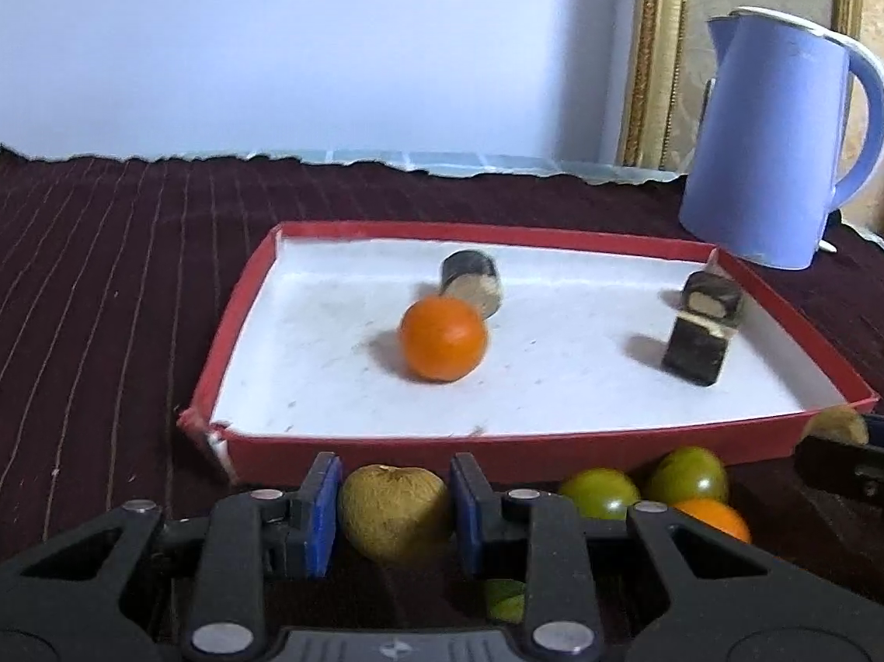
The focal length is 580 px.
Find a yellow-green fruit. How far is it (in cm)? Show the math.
Location: (393, 510)
Edge pixels: (395, 467), (395, 563)
Size in the image = 563 - 467 = 96 px
Actual size ≈ 2.3 cm
Depth = focal length × actual size / size in the image = 580 × 2.3 / 96 = 13.9 cm
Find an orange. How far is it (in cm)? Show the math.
Location: (440, 327)
Edge pixels: (398, 338), (487, 338)
Size in the image = 487 - 398 = 89 px
Actual size ≈ 4.2 cm
Depth = focal length × actual size / size in the image = 580 × 4.2 / 89 = 27.4 cm
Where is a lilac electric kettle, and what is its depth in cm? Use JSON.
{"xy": [764, 191], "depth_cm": 43.8}
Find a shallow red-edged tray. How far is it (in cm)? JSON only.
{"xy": [303, 373], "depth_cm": 28.2}
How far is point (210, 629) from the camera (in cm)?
6.1
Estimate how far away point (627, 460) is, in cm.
21.3
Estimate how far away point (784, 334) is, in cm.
30.6
